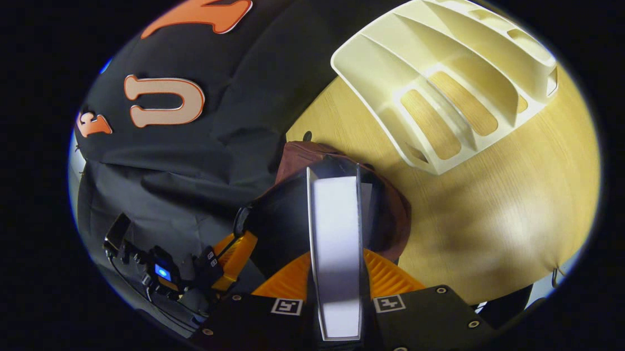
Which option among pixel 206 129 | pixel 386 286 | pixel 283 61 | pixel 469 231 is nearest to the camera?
pixel 386 286

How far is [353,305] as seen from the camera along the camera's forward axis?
0.313 feet

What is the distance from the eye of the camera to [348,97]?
0.471 metres

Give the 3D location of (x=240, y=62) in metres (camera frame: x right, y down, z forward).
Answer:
(-0.193, -0.324, 0.344)

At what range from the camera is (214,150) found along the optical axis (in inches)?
27.11

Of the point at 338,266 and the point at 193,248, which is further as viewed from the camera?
the point at 193,248

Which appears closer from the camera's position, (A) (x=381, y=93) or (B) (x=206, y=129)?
(A) (x=381, y=93)

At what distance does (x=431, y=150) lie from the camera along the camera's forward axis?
275 millimetres

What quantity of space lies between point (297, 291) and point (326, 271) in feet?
0.113

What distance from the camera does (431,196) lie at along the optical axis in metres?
0.273

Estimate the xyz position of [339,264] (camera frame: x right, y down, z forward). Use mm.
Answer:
(17, 70, 110)

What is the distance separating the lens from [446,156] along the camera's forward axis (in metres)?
0.253

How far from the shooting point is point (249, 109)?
1.762 ft

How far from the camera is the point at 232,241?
0.240 m

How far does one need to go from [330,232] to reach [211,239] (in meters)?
0.839

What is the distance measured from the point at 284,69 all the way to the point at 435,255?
61.9cm

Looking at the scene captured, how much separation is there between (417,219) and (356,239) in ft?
0.810
